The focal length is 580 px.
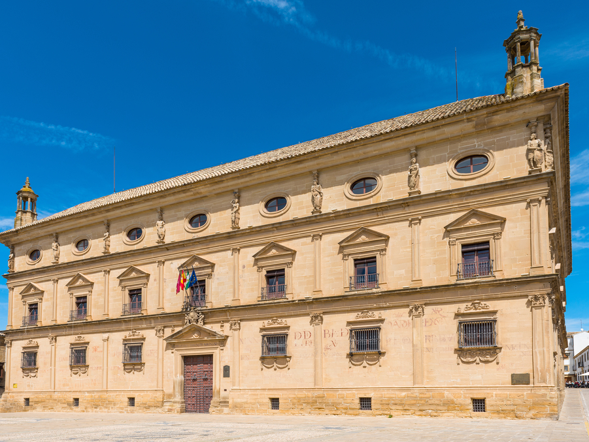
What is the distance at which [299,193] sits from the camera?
3169cm

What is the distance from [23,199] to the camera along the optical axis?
4695cm

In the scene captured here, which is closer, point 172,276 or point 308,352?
point 308,352

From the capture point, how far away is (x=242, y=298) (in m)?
32.3

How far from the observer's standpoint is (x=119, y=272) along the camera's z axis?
3766 centimetres

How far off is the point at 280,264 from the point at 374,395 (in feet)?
28.0

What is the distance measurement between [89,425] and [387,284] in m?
15.0

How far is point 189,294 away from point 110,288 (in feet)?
22.7

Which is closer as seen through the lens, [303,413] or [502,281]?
[502,281]

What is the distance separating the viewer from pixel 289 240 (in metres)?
31.4

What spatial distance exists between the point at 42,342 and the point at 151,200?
540 inches

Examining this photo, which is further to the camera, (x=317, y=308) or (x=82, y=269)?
(x=82, y=269)

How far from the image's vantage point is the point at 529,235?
24869mm

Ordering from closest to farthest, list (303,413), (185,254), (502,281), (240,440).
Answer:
(240,440), (502,281), (303,413), (185,254)

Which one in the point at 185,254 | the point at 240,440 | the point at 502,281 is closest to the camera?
the point at 240,440

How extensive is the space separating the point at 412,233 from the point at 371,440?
43.3 feet

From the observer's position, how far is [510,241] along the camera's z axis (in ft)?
82.9

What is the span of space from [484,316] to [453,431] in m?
7.43

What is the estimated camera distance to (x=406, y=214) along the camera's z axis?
27997 millimetres

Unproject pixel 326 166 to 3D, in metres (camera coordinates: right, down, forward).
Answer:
(1.72, -2.92, 30.83)

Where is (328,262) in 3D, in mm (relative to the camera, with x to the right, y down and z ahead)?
(1767, 2158, 29921)

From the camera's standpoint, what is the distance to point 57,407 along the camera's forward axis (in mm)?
38446

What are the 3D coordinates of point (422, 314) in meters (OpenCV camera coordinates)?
(5.93, 4.31, 26.62)
